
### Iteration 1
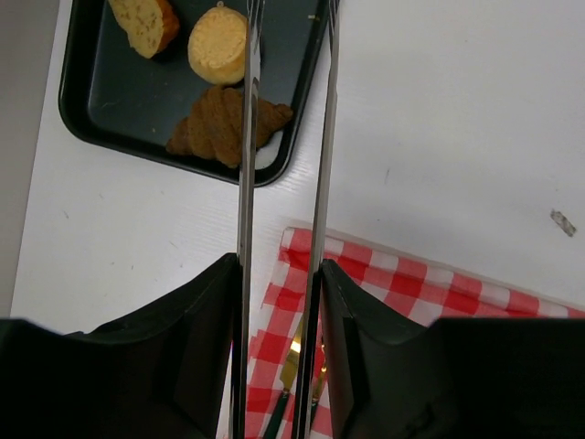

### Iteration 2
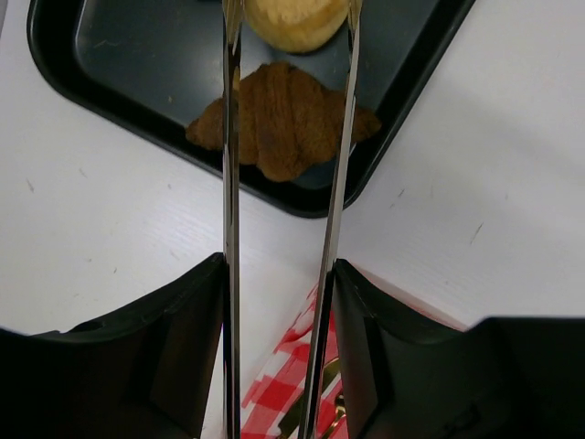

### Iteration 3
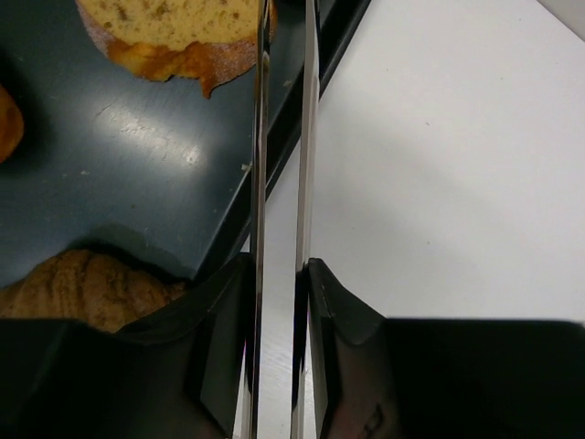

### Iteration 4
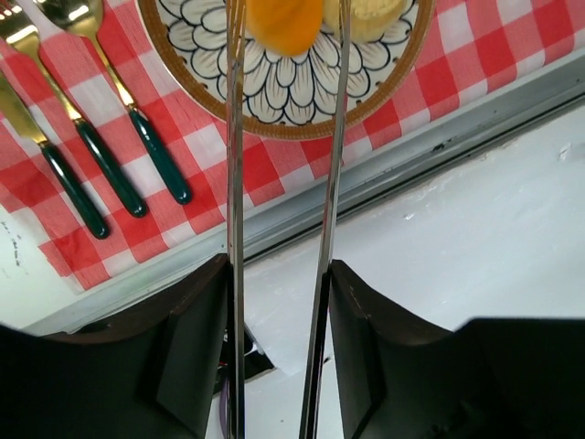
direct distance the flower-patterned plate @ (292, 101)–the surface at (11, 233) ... 25.2 cm.
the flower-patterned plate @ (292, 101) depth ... 28.0 cm.
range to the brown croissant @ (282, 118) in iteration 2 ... 20.1 cm.
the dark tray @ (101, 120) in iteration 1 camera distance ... 37.2 cm.
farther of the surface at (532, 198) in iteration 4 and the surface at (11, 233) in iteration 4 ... The surface at (532, 198) in iteration 4.
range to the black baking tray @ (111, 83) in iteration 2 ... 25.2 cm.
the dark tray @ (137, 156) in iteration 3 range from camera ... 22.1 cm.
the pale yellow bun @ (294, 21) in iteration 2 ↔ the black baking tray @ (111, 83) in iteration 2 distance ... 14.5 cm.
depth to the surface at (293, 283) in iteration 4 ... 35.4 cm.
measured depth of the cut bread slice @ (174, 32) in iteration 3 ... 18.7 cm.
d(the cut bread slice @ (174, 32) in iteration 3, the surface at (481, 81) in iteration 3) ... 20.1 cm.
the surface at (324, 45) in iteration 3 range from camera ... 22.0 cm.
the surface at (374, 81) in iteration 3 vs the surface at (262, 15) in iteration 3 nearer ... The surface at (262, 15) in iteration 3.
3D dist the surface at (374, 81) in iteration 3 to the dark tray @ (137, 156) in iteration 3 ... 15.9 cm.
